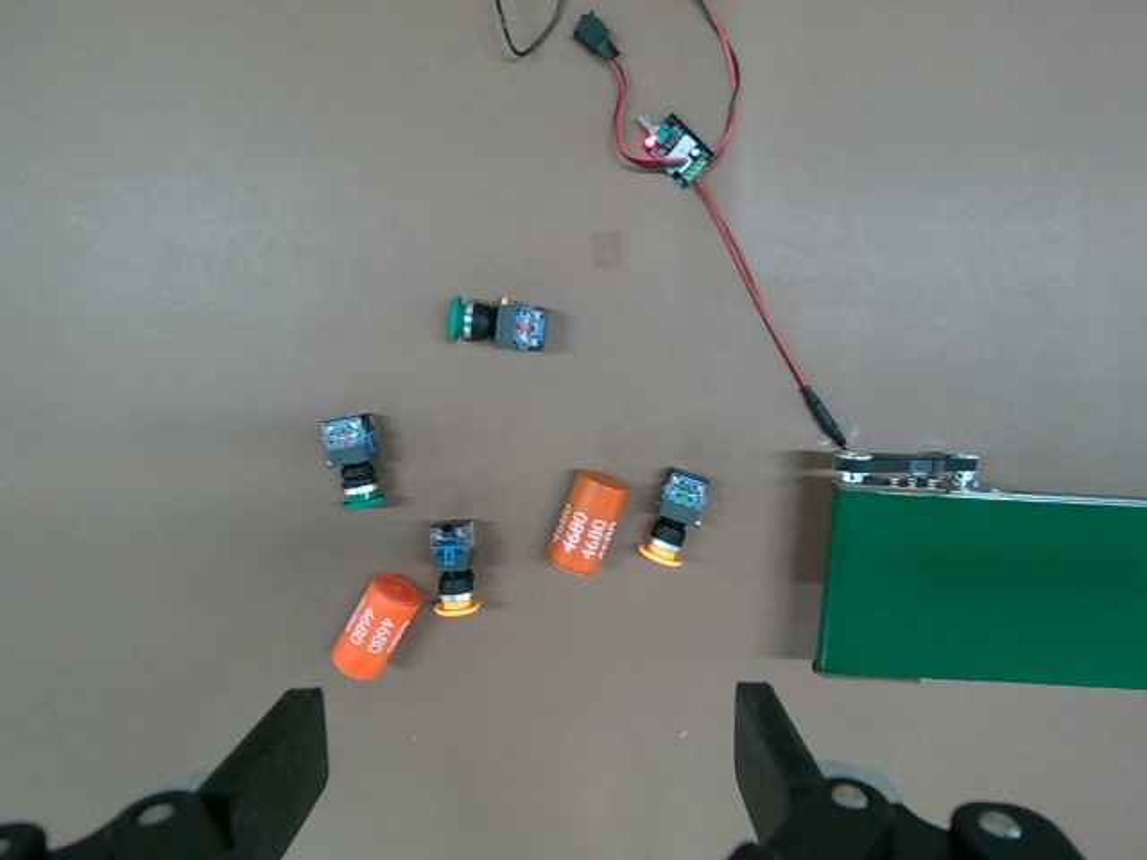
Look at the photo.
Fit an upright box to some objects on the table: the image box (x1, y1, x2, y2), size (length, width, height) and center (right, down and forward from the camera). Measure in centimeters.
1. orange cylinder: [548, 471, 629, 577], [8.2, 4.5, 4.2], [1.2, 7.6, 58.5] cm
2. orange cylinder: [332, 573, 423, 681], [8.6, 4.6, 4.3], [-17.0, 17.0, 60.7] cm

